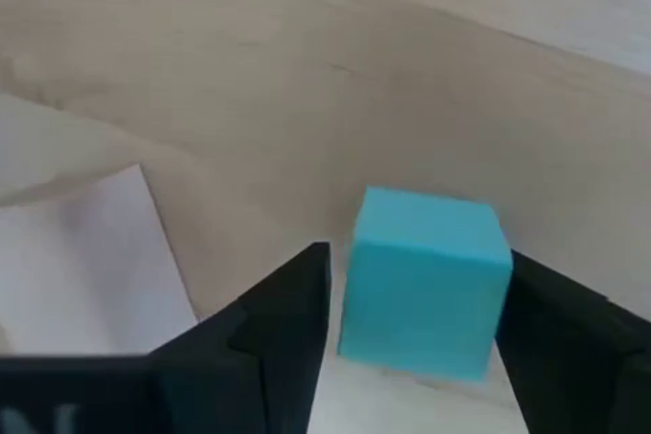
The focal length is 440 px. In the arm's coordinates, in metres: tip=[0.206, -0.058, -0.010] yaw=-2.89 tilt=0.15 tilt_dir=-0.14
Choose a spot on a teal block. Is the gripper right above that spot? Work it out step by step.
Teal block: pixel (421, 280)
Where the gripper would land: (411, 260)
Offset right in the image ≈ 0.003 m
Offset up in the image ≈ 0.007 m, ignoring height (the point only appears below the landing spot because of the viewpoint)
Image right, in the arm's axes = (cos(yaw), sin(yaw)) = (cos(-2.89), sin(-2.89)) = (-0.969, -0.249)
Image up, in the arm's axes = (-sin(yaw), cos(yaw)) = (0.249, -0.969)
Move = offset right × image right + offset up × image up = 0.003 × (-0.969, -0.249) + 0.007 × (0.249, -0.969) = (-0.001, -0.008) m
New position = tip + move = (0.206, -0.058) + (-0.001, -0.008) = (0.205, -0.066) m
Length of the move = √((-0.001)² + (-0.008)²) = 0.008 m
Lined up (within 0.02 m)? 0.008 < 0.02, so yes
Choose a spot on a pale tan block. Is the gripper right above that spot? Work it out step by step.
Pale tan block: pixel (67, 264)
Where the gripper would land: (411, 260)
Offset right in the image ≈ -0.077 m
Offset up in the image ≈ 0.003 m
Image right, in the arm's axes = (cos(yaw), sin(yaw)) = (cos(-2.89), sin(-2.89)) = (-0.969, -0.249)
Image up, in the arm's axes = (-sin(yaw), cos(yaw)) = (0.249, -0.969)
Move = offset right × image right + offset up × image up = -0.077 × (-0.969, -0.249) + 0.003 × (0.249, -0.969) = (0.075, 0.016) m
New position = tip + move = (0.206, -0.058) + (0.075, 0.016) = (0.281, -0.042) m
Length of the move = √(0.075² + 0.016²) = 0.077 m
Lined up (within 0.02 m)? 0.077 ≥ 0.02, so no
